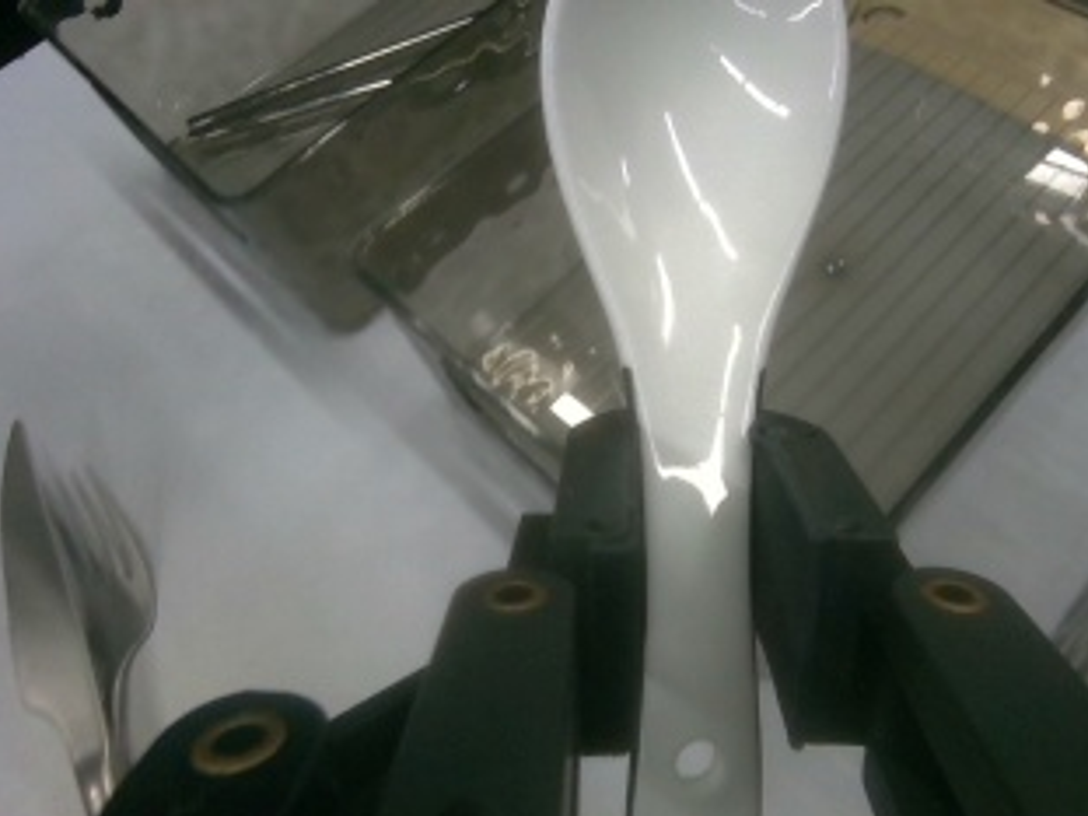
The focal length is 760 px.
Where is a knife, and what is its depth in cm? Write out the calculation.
Pixel: (47, 639)
Opposite edges: (12, 629), (77, 614)
Span in the image = √((77 − 12)² + (629 − 614)²) = 67 px
Real span ≈ 2.0 cm
Depth = focal length × real span ÷ span in the image = 760 × 2.0 ÷ 67 = 22.7 cm
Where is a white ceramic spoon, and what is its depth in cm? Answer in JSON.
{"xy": [690, 82], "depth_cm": 9.9}
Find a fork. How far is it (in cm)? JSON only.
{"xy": [99, 534], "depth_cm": 26.5}
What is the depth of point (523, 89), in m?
0.272
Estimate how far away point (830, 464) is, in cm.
8.3
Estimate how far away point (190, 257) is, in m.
0.317
